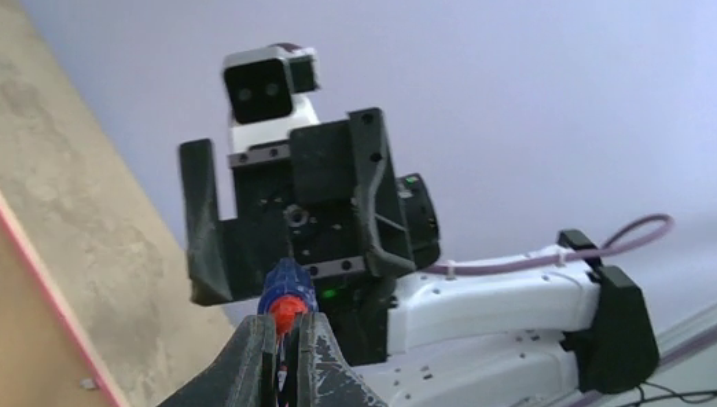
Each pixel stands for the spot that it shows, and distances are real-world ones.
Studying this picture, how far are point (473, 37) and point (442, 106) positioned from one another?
9.2 cm

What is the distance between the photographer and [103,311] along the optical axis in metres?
0.521

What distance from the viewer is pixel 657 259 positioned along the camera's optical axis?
0.805 m

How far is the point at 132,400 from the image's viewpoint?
484 millimetres

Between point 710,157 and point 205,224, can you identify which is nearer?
point 205,224

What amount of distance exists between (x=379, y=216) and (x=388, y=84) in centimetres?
45.6

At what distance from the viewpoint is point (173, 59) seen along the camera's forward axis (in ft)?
2.521

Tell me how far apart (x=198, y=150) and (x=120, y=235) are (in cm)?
33.2

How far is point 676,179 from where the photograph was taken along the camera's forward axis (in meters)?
0.787

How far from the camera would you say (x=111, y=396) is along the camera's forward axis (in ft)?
1.434

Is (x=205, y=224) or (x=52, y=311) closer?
(x=205, y=224)

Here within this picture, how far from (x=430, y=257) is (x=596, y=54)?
45.7cm

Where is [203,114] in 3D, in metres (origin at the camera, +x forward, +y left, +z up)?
(0.779, 0.207, 0.117)

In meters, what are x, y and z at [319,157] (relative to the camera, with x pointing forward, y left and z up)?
(0.360, 0.025, 0.028)

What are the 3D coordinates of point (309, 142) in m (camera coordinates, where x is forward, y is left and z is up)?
(0.362, 0.031, 0.037)

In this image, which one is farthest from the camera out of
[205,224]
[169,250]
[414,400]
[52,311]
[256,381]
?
[169,250]

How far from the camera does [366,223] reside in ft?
0.918

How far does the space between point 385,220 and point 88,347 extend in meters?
0.275

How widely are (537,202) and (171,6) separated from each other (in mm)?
543

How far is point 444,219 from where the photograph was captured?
796 millimetres

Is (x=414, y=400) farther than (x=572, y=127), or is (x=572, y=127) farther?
(x=572, y=127)

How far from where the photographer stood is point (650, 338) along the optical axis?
50.4cm

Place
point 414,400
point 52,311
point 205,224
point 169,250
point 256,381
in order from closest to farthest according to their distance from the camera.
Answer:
point 256,381 → point 205,224 → point 52,311 → point 414,400 → point 169,250
